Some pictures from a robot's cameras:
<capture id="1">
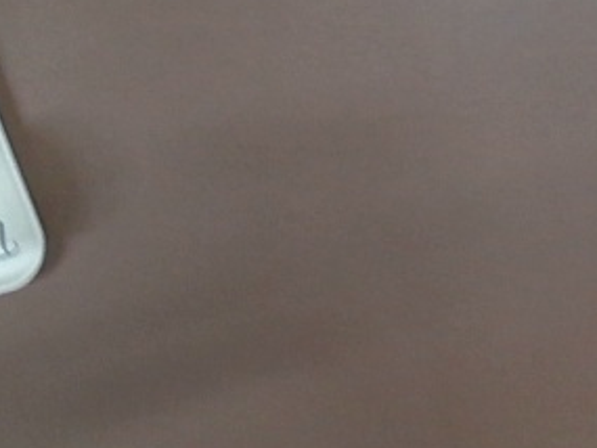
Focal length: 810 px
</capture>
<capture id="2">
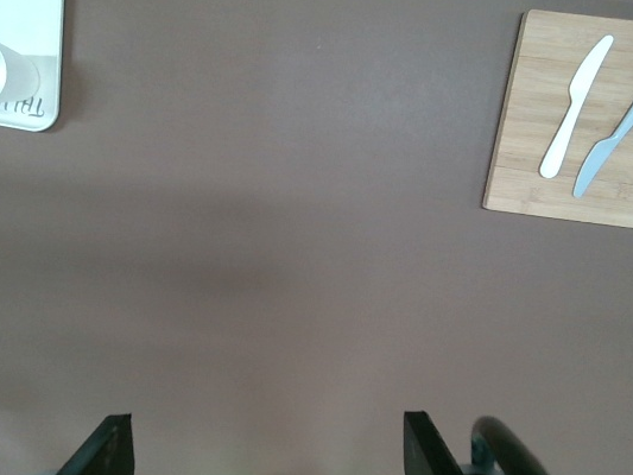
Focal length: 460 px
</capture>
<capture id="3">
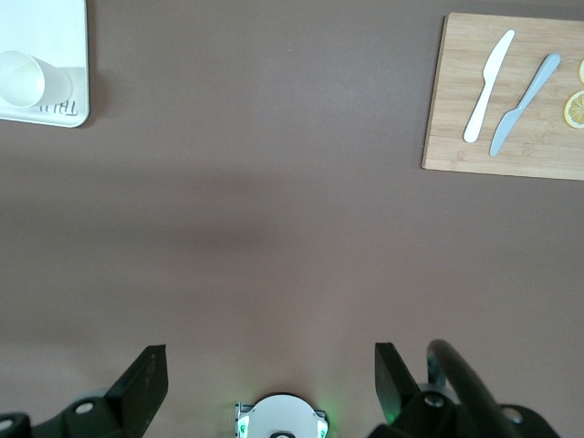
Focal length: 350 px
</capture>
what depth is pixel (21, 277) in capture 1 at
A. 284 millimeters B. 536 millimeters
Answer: B
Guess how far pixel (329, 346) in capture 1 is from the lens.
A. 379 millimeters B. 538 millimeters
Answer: B
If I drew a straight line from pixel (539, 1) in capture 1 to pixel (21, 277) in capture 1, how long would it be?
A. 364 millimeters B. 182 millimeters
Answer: A
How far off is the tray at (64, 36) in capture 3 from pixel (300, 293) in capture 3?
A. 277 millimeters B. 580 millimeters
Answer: B
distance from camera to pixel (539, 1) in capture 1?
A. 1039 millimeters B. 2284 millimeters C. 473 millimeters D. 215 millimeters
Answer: C
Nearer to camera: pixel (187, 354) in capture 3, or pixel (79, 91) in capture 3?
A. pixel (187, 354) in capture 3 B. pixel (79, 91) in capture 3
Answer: B
